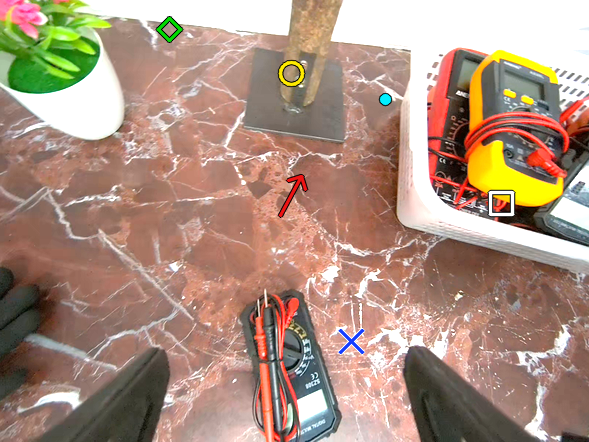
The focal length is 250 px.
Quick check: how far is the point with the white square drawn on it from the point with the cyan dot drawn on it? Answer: 0.224 m
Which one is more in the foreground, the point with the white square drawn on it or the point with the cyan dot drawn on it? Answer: The point with the white square drawn on it
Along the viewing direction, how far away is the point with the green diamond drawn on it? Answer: 0.373 m
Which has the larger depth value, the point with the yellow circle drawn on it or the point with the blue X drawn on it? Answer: The point with the yellow circle drawn on it
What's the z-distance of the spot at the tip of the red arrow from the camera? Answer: 0.326 m
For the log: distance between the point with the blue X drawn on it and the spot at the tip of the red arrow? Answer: 0.192 m
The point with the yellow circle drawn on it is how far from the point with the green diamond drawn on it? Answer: 0.223 m
